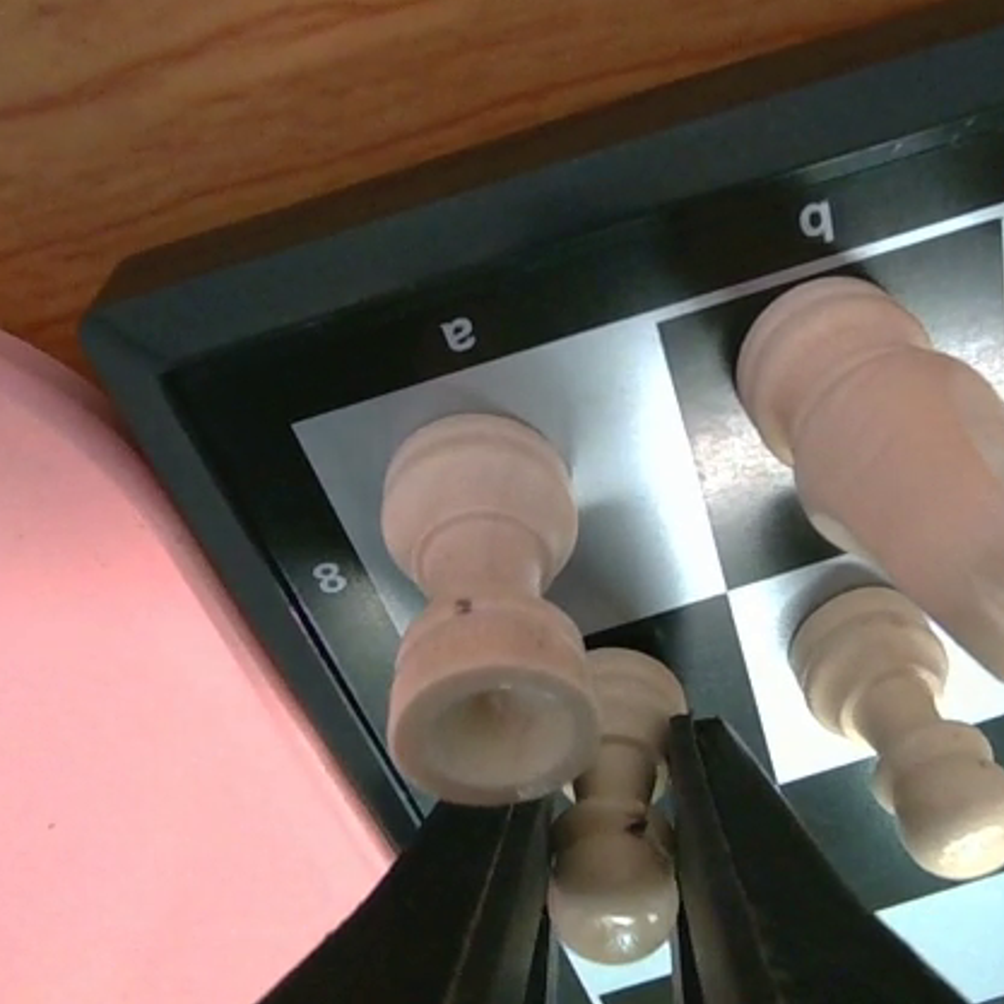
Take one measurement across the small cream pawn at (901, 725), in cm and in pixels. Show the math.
Actual size: about 2.9 cm
Edge pixels: (833, 599), (983, 874)
Size in the image = sqrt((983 - 833)^2 + (874 - 599)^2) = 313 px
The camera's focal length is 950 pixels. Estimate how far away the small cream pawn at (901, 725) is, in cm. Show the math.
Depth = focal length * actual size / size in the image = 950 * 2.9 / 313 = 8.8 cm
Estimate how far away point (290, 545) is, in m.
0.09
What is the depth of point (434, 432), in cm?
8.2
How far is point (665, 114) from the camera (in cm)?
7.9
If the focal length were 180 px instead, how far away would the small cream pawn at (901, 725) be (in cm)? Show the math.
Depth = focal length * actual size / size in the image = 180 * 2.9 / 313 = 1.7 cm
